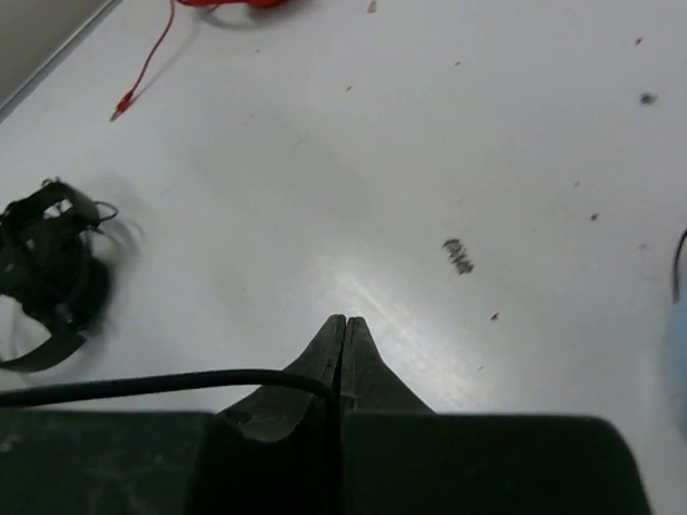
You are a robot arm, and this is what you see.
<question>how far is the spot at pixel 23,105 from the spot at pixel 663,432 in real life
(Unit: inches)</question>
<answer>Looks like 27.8 inches.</answer>
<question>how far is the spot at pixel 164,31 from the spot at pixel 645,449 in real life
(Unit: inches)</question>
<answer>Looks like 22.9 inches.</answer>
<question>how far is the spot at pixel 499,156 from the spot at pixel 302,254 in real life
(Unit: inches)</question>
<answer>Looks like 6.4 inches.</answer>
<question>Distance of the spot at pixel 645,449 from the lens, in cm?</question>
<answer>25.0 centimeters, roughly.</answer>
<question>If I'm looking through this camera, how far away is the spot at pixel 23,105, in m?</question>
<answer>Approximately 0.599 meters.</answer>
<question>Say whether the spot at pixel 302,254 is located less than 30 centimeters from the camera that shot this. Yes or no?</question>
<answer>No</answer>
